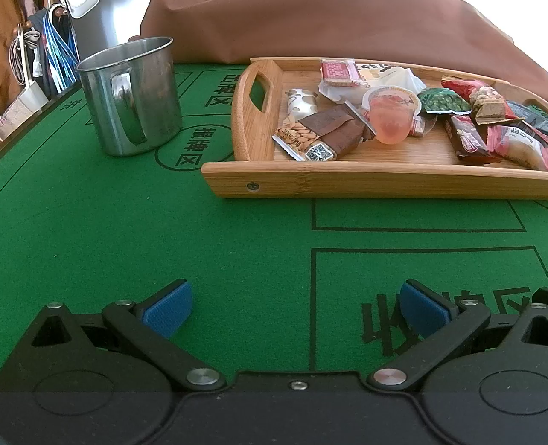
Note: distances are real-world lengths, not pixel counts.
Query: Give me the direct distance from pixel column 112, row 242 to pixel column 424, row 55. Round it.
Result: 18 inches.
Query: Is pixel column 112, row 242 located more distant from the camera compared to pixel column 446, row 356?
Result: Yes.
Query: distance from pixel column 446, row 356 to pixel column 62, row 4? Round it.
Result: 34 inches.
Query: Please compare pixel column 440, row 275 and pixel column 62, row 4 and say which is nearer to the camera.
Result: Pixel column 440, row 275.
